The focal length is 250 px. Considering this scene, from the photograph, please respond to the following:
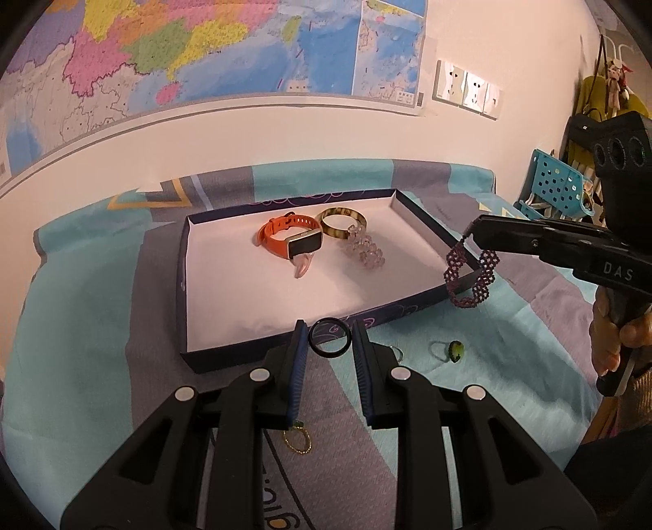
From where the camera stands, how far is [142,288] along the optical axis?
0.685 ft

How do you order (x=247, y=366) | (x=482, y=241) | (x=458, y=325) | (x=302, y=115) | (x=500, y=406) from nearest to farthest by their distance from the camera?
(x=500, y=406) < (x=482, y=241) < (x=247, y=366) < (x=458, y=325) < (x=302, y=115)

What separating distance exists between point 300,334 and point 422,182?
0.473 m

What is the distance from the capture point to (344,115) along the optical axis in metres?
0.358

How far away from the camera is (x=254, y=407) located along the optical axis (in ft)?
0.212

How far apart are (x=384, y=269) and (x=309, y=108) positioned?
266mm

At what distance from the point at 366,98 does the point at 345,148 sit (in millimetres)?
97

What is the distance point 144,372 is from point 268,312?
0.125 m

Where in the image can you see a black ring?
(330, 343)

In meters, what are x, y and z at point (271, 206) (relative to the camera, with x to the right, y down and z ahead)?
(-0.071, -0.070, 0.302)

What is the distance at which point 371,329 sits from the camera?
21.0 centimetres

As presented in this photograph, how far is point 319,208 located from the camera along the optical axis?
32.8 cm

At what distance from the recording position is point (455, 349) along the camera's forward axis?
0.189 metres

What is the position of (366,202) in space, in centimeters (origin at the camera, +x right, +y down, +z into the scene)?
(5.6, -8.8, 35.5)

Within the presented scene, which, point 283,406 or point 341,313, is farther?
point 341,313

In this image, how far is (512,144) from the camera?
1.791 ft

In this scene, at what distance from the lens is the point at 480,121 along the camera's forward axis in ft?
1.492

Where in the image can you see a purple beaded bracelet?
(469, 273)

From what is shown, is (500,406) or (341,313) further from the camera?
(341,313)
